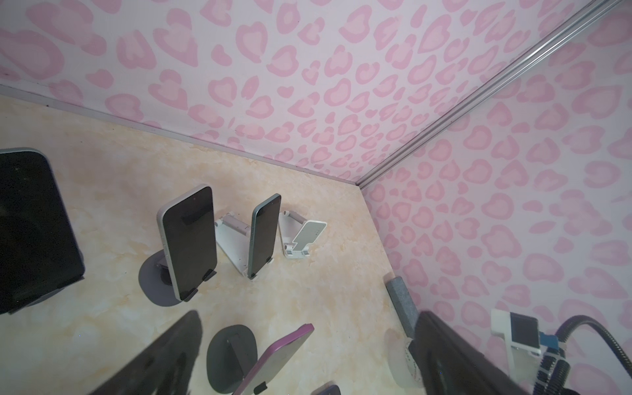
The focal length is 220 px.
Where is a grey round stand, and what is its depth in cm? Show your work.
Position in the image: (154, 280)
Endpoints: (148, 258), (165, 306)
Apparent size = √((165 − 148)² + (306 − 258)²) = 51 px
Real size ≈ 7.3 cm
Distance from the camera = focal length × real size / apparent size = 220 × 7.3 / 51 = 31.5 cm
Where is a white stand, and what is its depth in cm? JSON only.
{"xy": [301, 231], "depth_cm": 47.9}
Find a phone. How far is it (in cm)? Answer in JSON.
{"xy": [187, 216], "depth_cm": 25.5}
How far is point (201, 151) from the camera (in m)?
0.501
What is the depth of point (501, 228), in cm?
61.9
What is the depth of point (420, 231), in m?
0.776
